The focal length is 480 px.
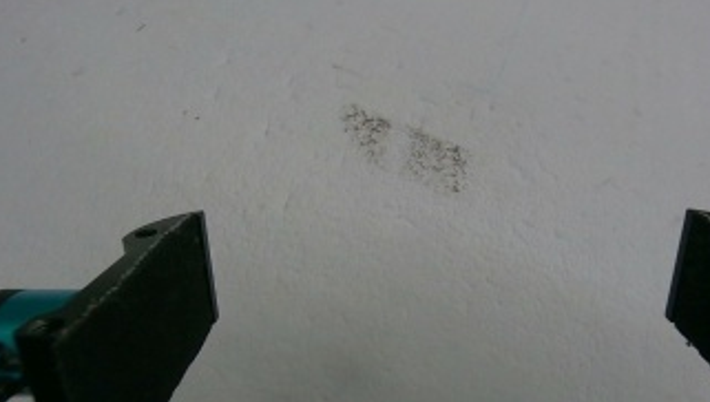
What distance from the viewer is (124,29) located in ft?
0.69

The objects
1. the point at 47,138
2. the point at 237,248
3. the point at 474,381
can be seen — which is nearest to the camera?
the point at 474,381

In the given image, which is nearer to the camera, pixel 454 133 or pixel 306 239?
pixel 306 239

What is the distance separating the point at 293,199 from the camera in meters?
0.17

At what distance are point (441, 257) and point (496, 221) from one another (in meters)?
0.02

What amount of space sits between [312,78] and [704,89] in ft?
0.56

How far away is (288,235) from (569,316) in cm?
9.2

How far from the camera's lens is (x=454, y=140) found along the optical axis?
18.1 cm

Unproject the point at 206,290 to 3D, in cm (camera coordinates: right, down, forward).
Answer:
(-2.8, 1.7, 9.4)

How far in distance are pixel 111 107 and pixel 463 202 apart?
0.14 meters

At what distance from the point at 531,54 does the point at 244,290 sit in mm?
158

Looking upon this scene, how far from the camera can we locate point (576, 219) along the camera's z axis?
0.534 feet

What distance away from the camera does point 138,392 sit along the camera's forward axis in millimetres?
72

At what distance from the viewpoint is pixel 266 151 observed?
0.18m

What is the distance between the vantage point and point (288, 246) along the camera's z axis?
155 mm

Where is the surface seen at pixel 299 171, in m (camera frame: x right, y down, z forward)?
(-0.019, -0.010, 0.171)

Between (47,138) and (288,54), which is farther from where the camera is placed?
(288,54)

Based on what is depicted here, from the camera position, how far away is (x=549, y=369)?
0.442 feet

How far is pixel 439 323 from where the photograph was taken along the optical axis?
0.14 meters

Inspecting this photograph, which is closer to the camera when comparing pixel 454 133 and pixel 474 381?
pixel 474 381

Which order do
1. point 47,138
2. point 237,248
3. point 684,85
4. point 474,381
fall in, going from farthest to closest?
point 684,85, point 47,138, point 237,248, point 474,381

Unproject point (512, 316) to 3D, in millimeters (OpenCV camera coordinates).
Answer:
(48, 36, 143)

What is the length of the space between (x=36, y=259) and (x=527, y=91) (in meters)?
0.18
